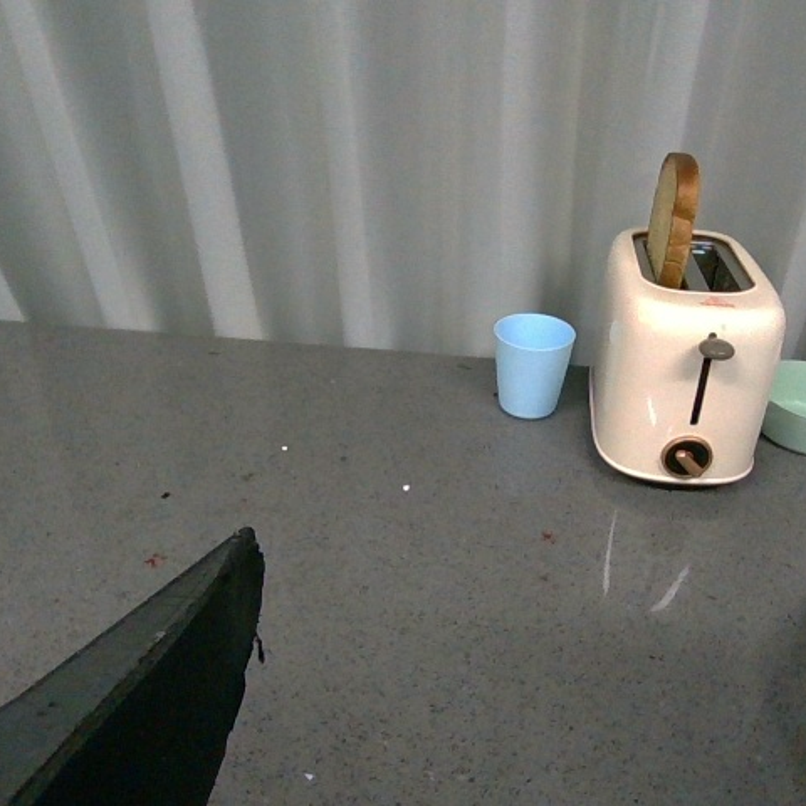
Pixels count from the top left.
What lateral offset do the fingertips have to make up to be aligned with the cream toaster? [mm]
right by 146 mm
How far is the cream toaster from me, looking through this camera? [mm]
489 mm
